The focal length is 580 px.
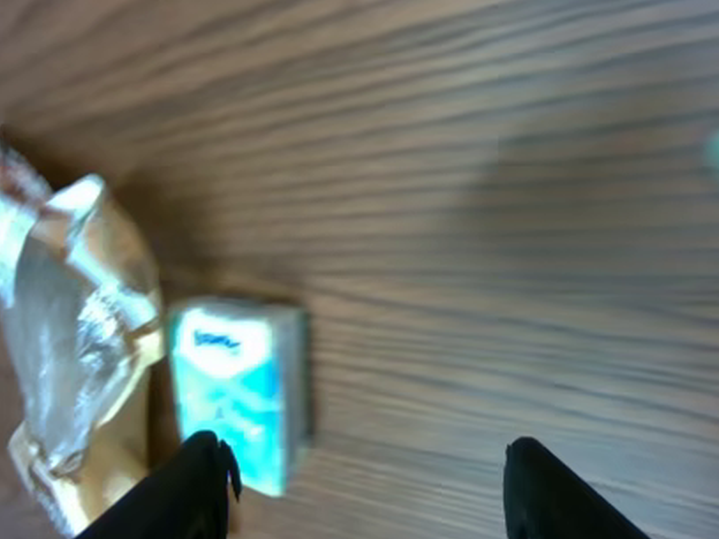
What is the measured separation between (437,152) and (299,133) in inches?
2.12

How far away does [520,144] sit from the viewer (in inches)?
7.23

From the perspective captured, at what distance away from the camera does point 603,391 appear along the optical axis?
0.651 feet

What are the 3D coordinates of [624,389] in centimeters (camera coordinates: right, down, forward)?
(9.2, 4.2, 19.5)

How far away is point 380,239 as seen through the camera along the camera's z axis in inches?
8.46

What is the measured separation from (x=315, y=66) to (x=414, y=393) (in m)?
0.131

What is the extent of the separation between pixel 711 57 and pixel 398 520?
0.213 metres

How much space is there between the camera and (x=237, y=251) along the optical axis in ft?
0.801

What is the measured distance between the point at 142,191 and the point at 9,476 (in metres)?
0.240

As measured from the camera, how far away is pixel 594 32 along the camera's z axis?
165 mm

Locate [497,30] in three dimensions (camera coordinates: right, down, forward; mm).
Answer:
(43, -75, 176)

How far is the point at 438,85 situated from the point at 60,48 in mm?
171

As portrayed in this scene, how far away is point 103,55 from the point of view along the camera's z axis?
240 millimetres

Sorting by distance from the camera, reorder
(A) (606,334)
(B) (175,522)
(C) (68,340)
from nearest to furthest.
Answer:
(B) (175,522)
(A) (606,334)
(C) (68,340)

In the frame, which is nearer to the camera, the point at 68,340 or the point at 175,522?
the point at 175,522

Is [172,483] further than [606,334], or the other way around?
[606,334]

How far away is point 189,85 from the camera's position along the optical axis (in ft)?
0.748

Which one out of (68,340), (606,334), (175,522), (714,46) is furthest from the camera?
(68,340)

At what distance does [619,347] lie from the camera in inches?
7.53

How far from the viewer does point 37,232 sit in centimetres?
23.7

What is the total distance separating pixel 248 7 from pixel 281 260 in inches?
3.80

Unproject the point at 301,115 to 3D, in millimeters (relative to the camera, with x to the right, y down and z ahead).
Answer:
(-21, -57, 212)

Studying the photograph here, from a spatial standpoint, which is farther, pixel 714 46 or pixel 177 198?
pixel 177 198
